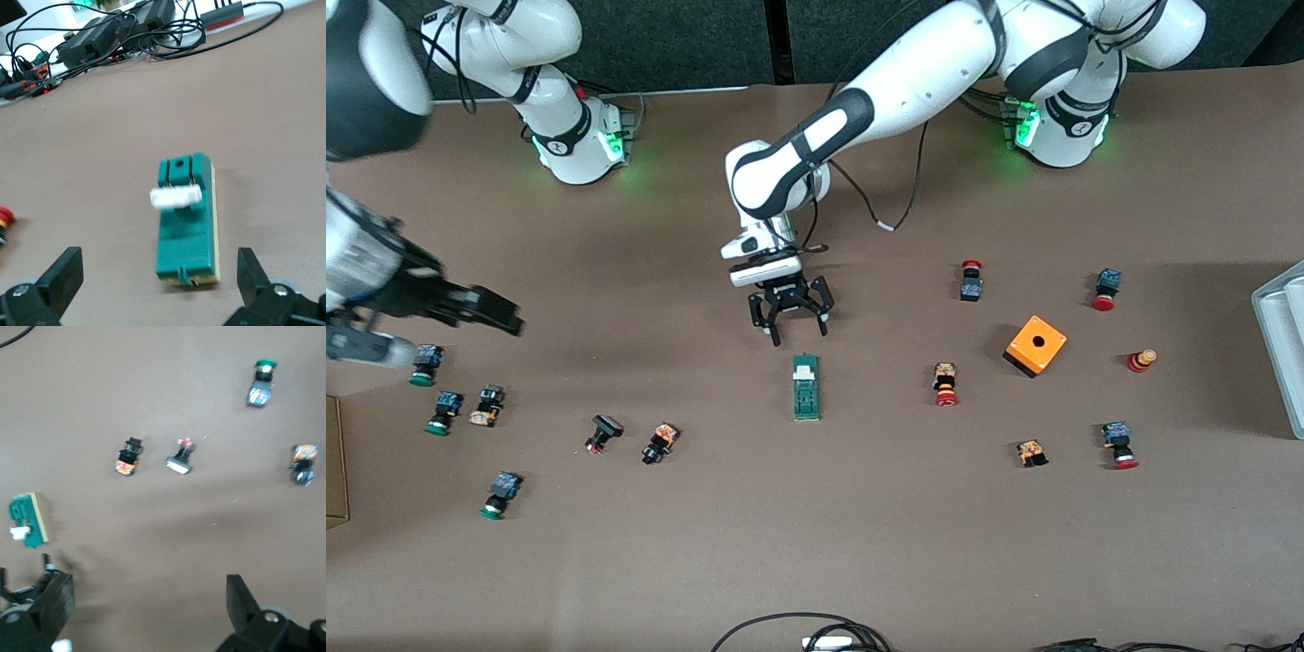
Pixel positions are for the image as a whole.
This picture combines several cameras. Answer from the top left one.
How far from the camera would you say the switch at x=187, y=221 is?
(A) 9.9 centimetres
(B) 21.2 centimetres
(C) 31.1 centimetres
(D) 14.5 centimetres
(B)
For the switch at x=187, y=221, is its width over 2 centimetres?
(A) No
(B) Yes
(B)
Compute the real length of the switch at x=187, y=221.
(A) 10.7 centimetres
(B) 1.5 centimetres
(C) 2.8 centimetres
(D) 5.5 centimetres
(A)
